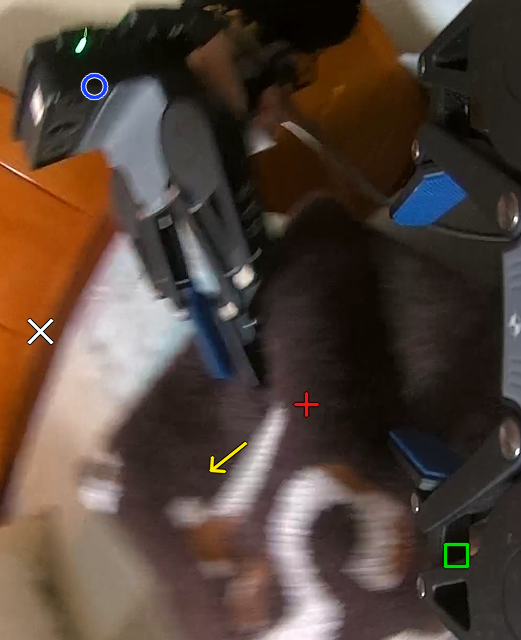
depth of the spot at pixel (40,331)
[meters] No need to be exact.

0.65 metres.

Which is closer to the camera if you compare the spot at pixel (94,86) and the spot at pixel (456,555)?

The spot at pixel (456,555).

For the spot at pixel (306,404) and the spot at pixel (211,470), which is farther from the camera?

The spot at pixel (211,470).

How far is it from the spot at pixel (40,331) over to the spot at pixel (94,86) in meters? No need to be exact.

0.65 metres.

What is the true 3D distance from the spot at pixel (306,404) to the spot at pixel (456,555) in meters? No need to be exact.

0.11 metres.

